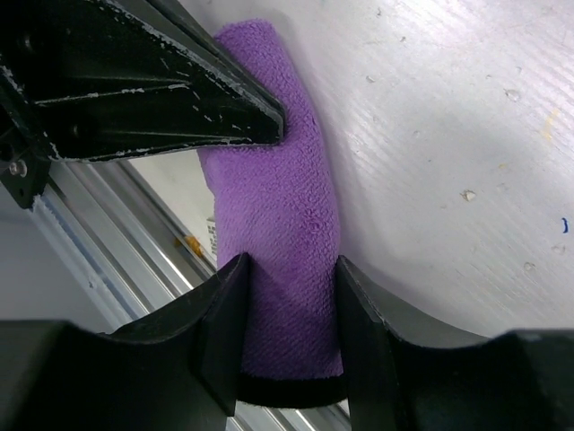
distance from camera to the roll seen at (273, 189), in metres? The depth is 0.132 m.
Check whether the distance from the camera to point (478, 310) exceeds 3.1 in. yes
